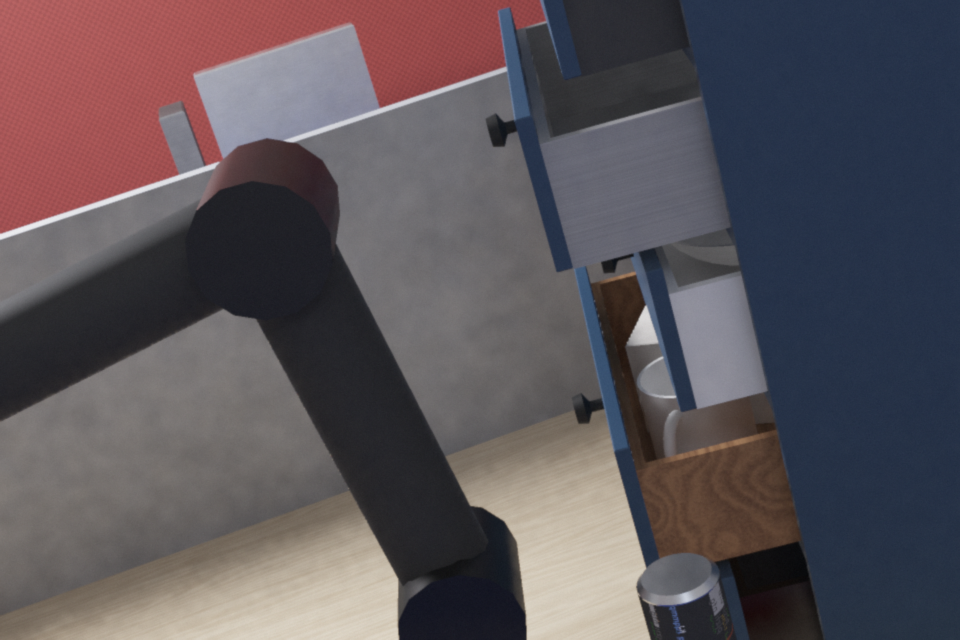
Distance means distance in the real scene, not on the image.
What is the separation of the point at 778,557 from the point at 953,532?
256 mm

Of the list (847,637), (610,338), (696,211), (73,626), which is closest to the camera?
(696,211)

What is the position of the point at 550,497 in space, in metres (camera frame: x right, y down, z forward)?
(0.075, 0.189, 1.563)

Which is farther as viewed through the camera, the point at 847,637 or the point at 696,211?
the point at 847,637

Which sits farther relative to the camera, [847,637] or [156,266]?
[847,637]

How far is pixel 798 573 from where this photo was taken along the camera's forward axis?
4.236 feet

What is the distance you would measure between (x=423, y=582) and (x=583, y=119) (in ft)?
1.659

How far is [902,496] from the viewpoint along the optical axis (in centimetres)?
107.2

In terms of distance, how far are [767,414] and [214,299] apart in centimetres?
55.0

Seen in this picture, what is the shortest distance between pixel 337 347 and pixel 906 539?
451 mm

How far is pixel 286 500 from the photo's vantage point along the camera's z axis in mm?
1692

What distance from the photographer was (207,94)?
3.266 metres

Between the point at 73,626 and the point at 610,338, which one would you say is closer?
the point at 610,338

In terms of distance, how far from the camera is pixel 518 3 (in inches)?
160.14

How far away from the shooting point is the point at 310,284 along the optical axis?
3.045ft

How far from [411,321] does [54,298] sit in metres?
0.731

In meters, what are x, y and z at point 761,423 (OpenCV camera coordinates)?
(0.246, 0.090, 1.281)

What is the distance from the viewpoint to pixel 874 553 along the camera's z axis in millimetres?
1090

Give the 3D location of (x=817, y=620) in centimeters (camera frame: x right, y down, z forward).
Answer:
(26.2, 23.3, 113.9)

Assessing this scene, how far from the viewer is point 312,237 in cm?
91.6

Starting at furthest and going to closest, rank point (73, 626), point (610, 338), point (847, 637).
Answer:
point (73, 626) → point (610, 338) → point (847, 637)

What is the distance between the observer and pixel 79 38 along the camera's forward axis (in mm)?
3810

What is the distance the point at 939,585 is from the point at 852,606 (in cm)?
6.6
